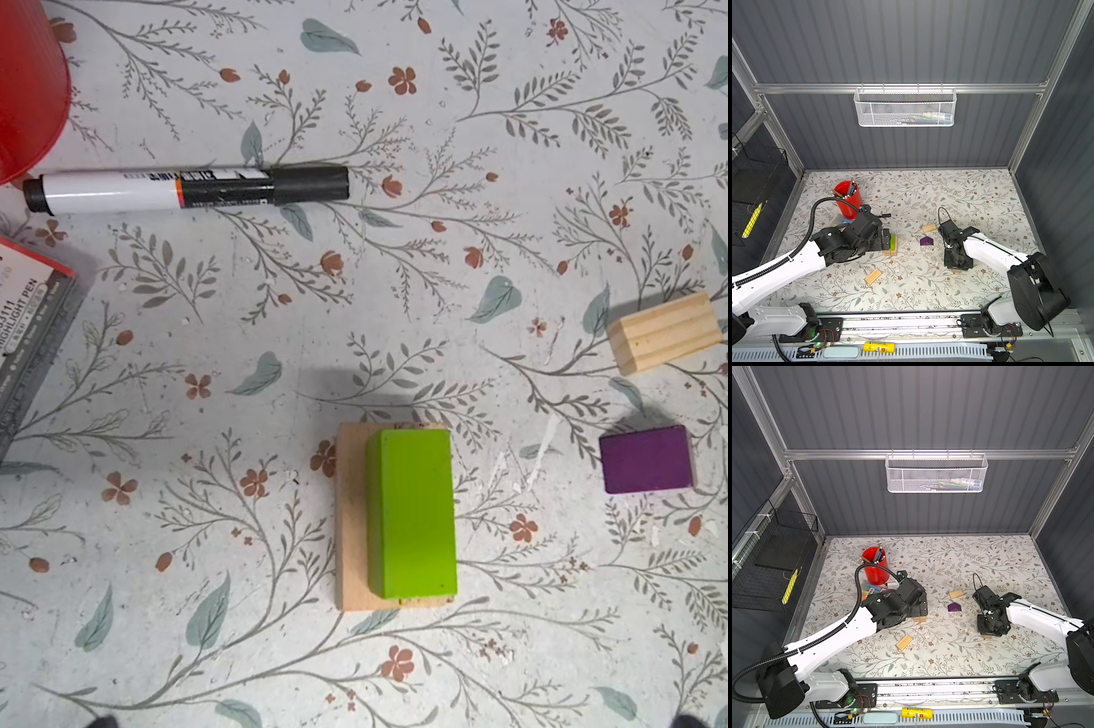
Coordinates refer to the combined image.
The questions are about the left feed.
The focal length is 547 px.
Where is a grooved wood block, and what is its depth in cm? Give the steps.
Position in the image: (665, 334)
Endpoints: (612, 353), (715, 312)
Size in pixels = √((715 - 612)² + (353 - 312)²) = 111 px
Physical size ≈ 6.5 cm
Depth = focal length × physical size / size in pixels = 547 × 6.5 / 111 = 32.0 cm
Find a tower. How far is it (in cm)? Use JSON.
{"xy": [410, 512], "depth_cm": 21.0}
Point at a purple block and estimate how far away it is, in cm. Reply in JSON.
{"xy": [645, 459], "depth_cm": 28.4}
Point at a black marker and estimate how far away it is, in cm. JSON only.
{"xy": [188, 188], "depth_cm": 25.4}
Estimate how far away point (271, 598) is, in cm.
25.1
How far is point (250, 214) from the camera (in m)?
0.274
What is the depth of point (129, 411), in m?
0.249
